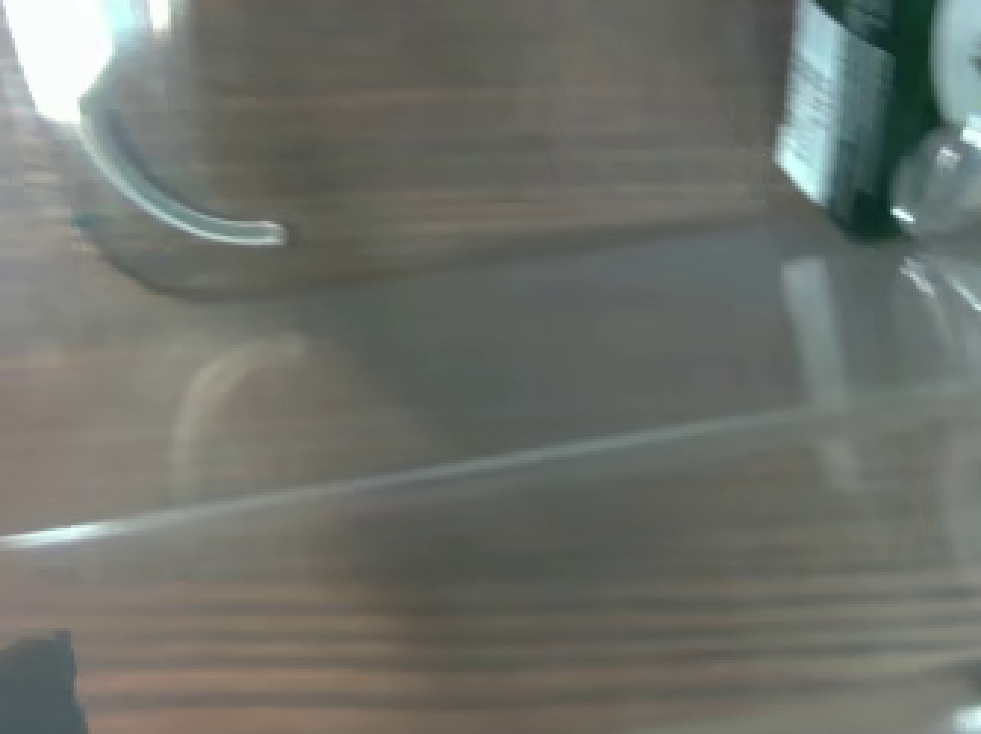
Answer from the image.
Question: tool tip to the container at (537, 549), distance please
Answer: Approximately 5.9 cm.

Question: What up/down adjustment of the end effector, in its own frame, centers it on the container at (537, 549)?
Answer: Down 2.3 cm.

